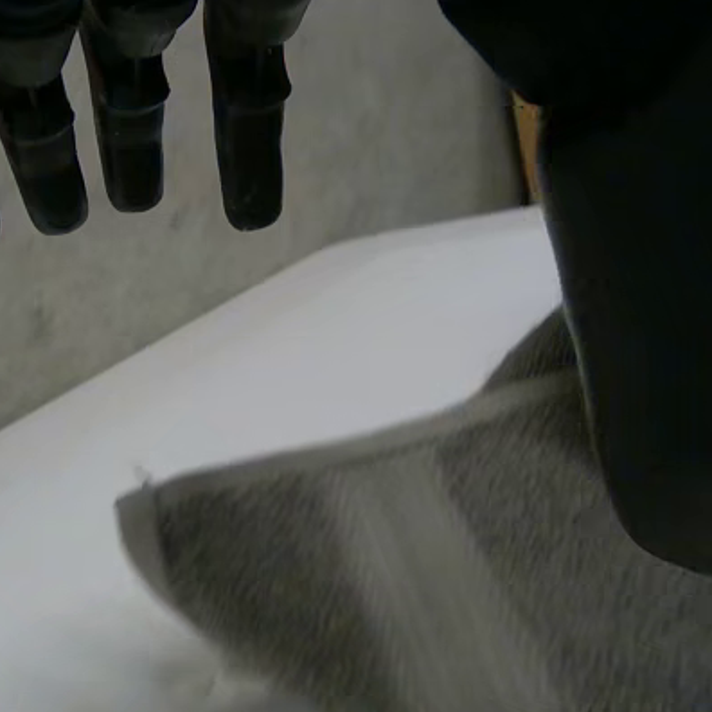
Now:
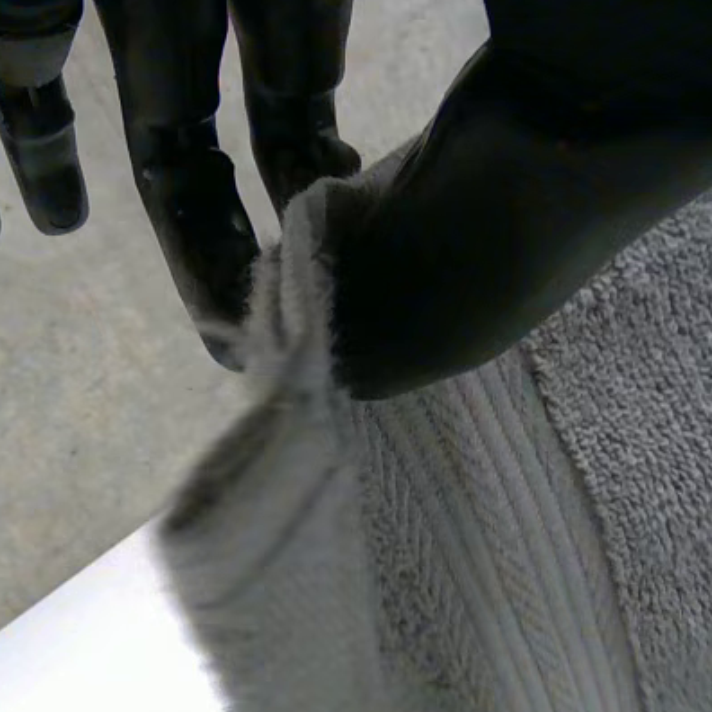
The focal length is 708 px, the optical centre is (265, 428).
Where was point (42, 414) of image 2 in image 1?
out of view
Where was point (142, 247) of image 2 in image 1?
out of view
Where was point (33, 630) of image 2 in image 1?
out of view
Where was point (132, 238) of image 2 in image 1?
out of view
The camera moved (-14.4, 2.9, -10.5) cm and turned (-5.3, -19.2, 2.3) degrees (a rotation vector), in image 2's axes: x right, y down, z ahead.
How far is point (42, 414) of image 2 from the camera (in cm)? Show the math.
In image 1: out of view, so can't triangulate
Depth by eye ≈ 65.3 cm
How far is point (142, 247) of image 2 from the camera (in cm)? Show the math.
In image 1: out of view, so can't triangulate
Depth by eye ≈ 67.7 cm
